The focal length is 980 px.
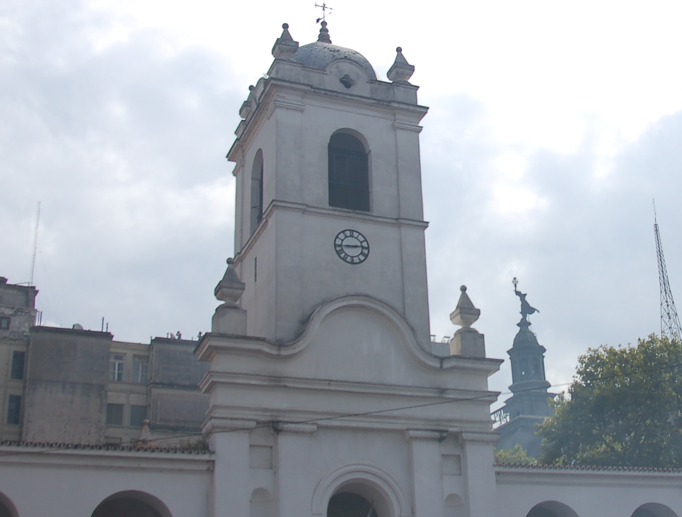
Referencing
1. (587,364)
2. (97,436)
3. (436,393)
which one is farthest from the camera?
(97,436)

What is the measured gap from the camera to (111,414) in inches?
2137

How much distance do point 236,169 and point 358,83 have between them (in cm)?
570

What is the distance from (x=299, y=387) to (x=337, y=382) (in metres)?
1.11

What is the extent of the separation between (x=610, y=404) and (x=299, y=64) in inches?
710

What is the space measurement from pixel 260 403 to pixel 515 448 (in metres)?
30.6

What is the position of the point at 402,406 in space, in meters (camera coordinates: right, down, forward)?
(1.73, 4.19, 27.69)

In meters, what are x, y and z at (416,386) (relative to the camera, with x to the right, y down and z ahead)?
(2.17, 3.68, 28.02)

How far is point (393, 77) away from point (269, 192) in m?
6.43

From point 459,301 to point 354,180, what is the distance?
524cm

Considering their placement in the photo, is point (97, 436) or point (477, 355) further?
point (97, 436)

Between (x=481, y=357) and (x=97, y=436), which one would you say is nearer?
(x=481, y=357)

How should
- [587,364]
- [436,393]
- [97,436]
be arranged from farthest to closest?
[97,436] → [587,364] → [436,393]

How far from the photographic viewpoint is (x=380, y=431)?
2736cm

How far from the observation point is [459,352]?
2934cm

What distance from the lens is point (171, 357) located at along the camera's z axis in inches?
2235

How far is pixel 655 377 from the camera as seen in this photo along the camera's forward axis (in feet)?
123

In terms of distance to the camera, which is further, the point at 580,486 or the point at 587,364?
the point at 587,364

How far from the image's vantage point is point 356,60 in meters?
32.9

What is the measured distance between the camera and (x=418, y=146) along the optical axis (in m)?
32.6

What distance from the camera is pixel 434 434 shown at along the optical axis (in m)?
27.6

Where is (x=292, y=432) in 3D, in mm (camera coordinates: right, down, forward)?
(-1295, 4642, 26148)

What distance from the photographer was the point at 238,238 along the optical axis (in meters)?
33.7
